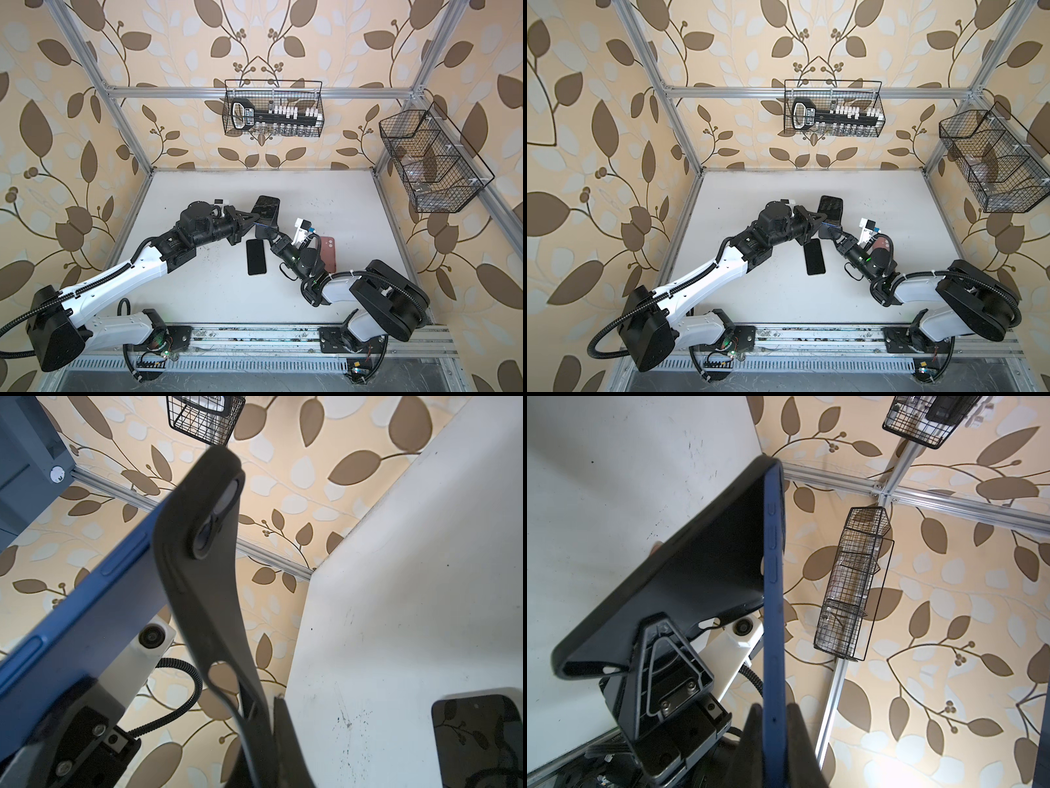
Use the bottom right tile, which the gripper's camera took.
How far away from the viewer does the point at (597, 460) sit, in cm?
The camera is 24.0cm from the point at (597, 460).

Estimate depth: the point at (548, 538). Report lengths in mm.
Estimated at 214mm.

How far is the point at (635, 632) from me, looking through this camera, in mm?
It's roughly 121mm from the lens.

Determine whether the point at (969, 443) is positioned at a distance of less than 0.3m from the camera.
No

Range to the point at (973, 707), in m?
I'd say 0.636m.

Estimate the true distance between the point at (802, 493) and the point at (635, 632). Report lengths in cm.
Around 74.8cm, point to point.

